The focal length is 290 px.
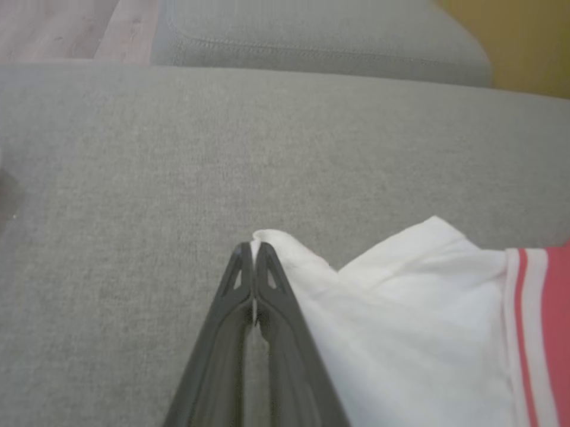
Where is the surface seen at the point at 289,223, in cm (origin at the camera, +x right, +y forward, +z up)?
(0.2, 15.1, -0.5)

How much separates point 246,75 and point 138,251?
18.8 cm

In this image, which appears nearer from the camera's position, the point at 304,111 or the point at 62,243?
the point at 62,243

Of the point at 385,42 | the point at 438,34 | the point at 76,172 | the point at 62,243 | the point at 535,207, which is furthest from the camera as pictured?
the point at 438,34

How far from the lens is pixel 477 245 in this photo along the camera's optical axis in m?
0.165

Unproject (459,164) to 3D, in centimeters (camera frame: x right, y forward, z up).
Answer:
(11.8, 21.0, 3.3)

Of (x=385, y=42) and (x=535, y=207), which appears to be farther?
(x=385, y=42)

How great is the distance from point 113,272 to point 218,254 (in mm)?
47

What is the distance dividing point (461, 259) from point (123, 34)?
1347 mm

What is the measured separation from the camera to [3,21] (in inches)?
38.10

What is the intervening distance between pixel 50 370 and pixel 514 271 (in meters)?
0.199

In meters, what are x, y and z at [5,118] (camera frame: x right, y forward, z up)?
(-0.181, 0.167, 0.063)

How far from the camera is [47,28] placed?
0.982 metres

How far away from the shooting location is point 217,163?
0.170 metres

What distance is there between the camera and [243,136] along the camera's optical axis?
0.190 metres

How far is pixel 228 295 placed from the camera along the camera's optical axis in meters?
0.078

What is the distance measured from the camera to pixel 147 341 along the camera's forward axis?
10.4cm

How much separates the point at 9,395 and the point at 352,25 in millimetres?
528

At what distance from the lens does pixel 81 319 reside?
10.4 centimetres

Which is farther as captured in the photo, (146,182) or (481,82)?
(481,82)

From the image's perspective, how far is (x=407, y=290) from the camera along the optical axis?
0.129 m

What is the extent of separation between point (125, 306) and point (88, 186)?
74 millimetres

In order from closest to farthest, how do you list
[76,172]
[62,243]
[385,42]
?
[62,243]
[76,172]
[385,42]
